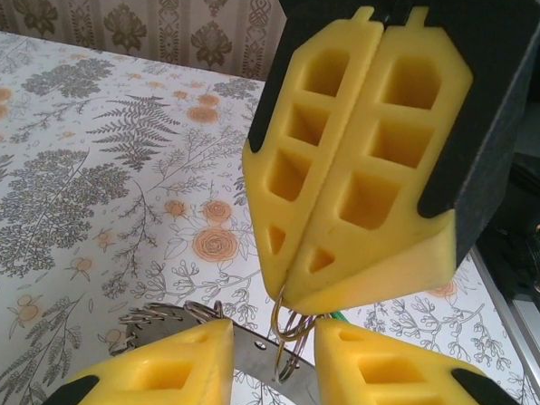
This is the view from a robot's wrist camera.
Does the gap between the lens and the surface at x=525, y=329 exceed 7 inches?
(1) No
(2) Yes
2
Compare the depth of the surface at x=216, y=22 and the surface at x=330, y=69; which is closer to the camera?
(1) the surface at x=330, y=69
(2) the surface at x=216, y=22
1
Can you tell me whether the surface at x=73, y=358 or the surface at x=76, y=235 is closer to the camera?
(1) the surface at x=73, y=358
(2) the surface at x=76, y=235
1
